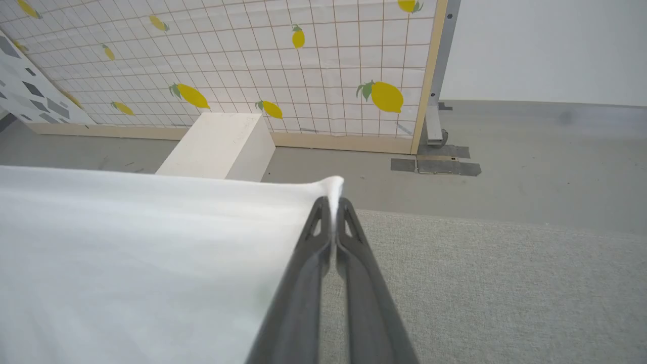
From where the picture was taken, the point at column 475, row 82 is about 28.1 inches away.
From where the picture was taken, the point at column 487, row 266 is about 8.4 inches away.
From where the picture was taken, the point at column 552, row 333 is about 6.8 inches away.
From where the picture was taken, the point at column 151, row 146 is about 38.9 inches away.
From where the picture was taken, the point at column 536, row 179 is about 26.0 inches away.
From where the picture was taken, the point at column 326, row 45 is about 22.2 inches away.
